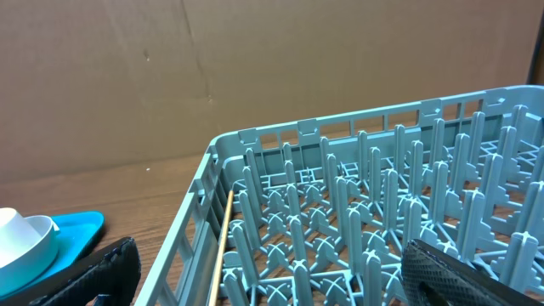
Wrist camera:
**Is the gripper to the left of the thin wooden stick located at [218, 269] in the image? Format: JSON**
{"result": false}

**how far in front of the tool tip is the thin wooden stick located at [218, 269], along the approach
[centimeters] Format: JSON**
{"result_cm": 14.5}

